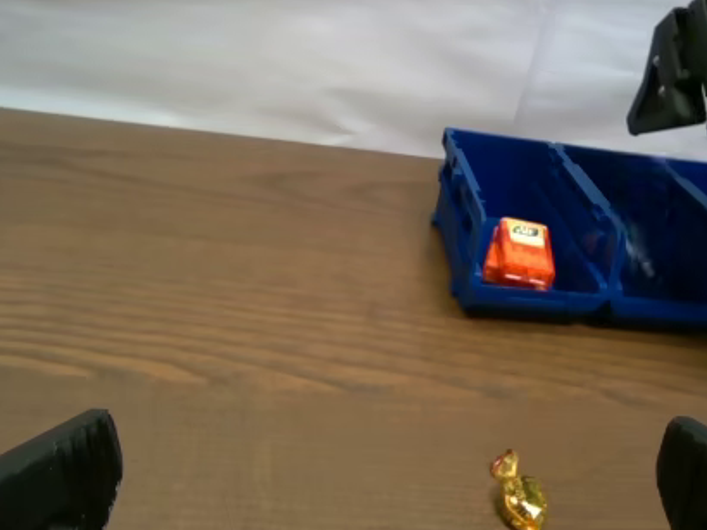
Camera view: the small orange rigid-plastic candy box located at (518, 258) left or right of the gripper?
right
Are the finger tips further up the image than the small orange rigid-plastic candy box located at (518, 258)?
no
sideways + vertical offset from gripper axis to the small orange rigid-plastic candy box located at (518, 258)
right: 79 millimeters, then down: 108 millimeters
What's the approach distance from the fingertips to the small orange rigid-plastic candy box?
277 millimeters
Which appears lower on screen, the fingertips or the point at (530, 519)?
the point at (530, 519)
